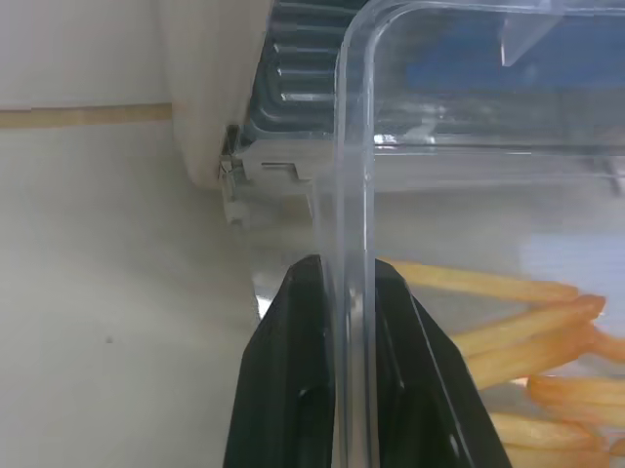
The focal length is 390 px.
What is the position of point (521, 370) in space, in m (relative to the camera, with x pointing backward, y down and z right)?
(-0.124, 0.044, 0.068)

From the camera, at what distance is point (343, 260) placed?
0.271 ft

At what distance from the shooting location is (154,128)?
17.9 centimetres

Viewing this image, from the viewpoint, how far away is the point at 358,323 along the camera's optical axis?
7.2 cm

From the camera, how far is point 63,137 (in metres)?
0.172

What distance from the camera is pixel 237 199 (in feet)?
0.503

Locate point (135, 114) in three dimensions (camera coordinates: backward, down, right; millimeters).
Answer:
(-181, -58, -84)

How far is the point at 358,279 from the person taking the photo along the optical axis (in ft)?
0.257

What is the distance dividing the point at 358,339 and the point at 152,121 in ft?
0.514

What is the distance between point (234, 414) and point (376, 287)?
0.035 meters

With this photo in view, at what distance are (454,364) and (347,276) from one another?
0.026 meters

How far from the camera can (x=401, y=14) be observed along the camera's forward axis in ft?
0.290

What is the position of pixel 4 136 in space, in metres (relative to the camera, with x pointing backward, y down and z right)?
(-0.168, -0.044, -0.136)

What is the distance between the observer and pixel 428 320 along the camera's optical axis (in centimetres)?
7.1

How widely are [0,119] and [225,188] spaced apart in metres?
0.111

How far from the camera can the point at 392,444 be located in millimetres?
62
